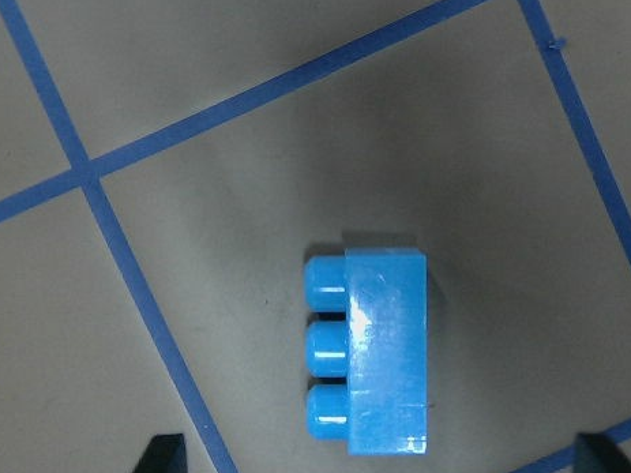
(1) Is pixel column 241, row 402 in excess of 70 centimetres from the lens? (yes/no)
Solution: No
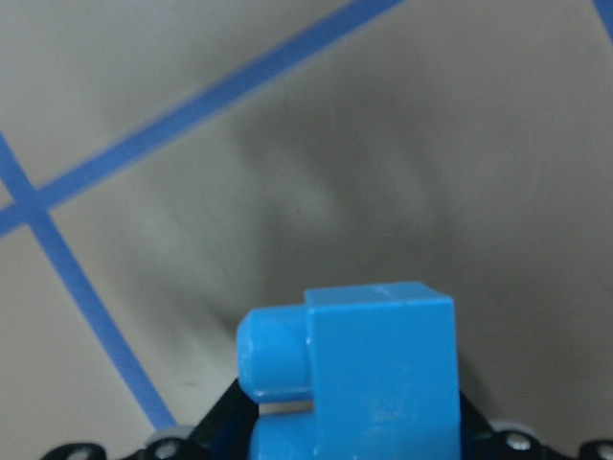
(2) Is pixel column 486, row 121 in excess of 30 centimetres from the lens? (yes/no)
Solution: No
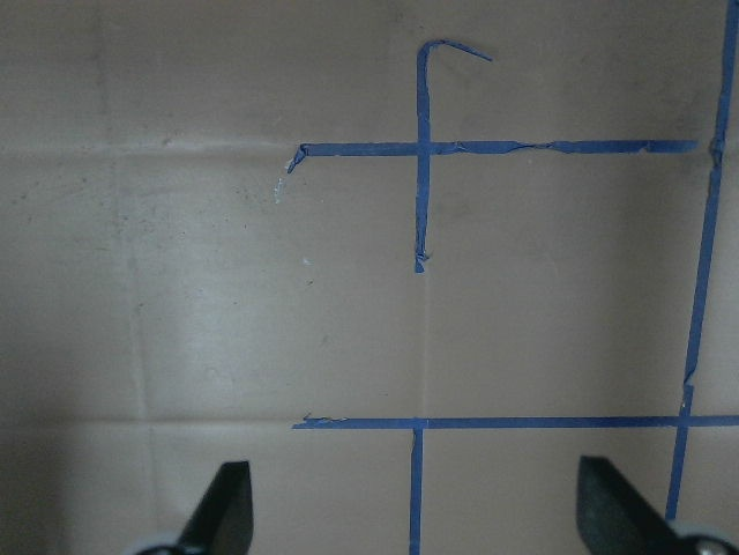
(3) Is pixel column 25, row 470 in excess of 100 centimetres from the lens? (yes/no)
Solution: No
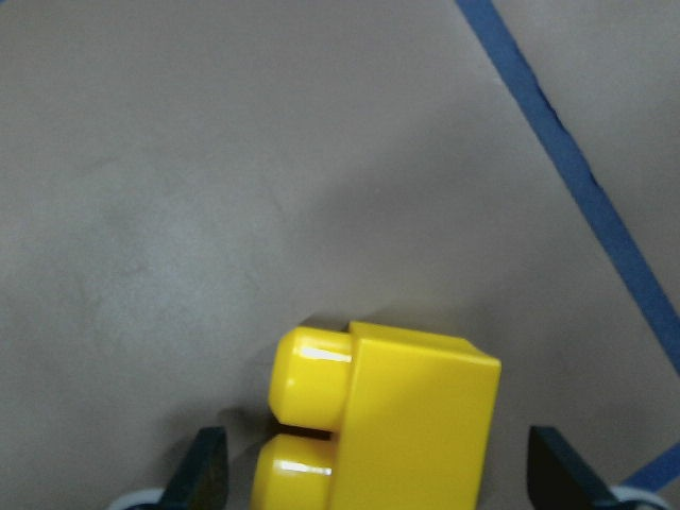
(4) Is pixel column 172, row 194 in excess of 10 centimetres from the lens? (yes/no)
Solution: Yes
